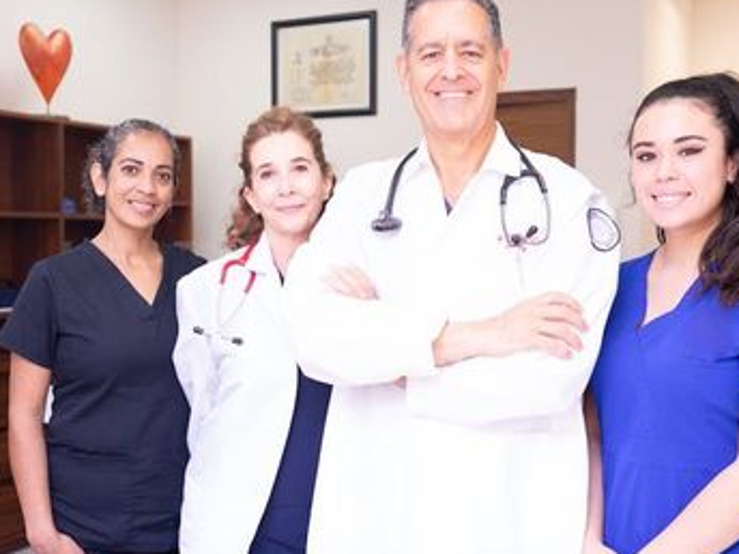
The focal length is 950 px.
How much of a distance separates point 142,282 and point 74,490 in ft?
1.41

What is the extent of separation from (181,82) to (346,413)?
15.8 feet

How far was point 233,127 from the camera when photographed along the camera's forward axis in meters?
5.79

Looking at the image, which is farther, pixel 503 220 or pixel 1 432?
pixel 1 432

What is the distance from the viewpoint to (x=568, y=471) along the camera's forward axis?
1362mm

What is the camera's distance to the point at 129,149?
6.33 ft

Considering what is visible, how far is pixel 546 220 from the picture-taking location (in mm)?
1387

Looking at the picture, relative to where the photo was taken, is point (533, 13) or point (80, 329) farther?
point (533, 13)

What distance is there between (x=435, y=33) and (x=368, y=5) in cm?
408

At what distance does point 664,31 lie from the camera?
5.37 m

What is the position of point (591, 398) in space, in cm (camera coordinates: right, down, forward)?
(35, 19, 147)

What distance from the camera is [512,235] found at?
1.39 metres

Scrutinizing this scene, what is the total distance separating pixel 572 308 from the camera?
129 cm

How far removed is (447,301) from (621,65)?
3.75 meters

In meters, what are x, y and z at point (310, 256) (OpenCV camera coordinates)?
(-0.09, -0.03, 1.47)

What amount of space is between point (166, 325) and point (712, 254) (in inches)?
41.7

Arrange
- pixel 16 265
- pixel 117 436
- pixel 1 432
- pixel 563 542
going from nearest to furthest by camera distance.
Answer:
pixel 563 542, pixel 117 436, pixel 1 432, pixel 16 265

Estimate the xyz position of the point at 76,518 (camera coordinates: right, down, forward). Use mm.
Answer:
(-567, 467, 1850)

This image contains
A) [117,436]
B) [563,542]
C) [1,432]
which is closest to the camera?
[563,542]

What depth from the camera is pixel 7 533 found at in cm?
391

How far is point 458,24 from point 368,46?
13.2 feet

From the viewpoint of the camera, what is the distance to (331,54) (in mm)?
5449

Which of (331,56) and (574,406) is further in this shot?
(331,56)
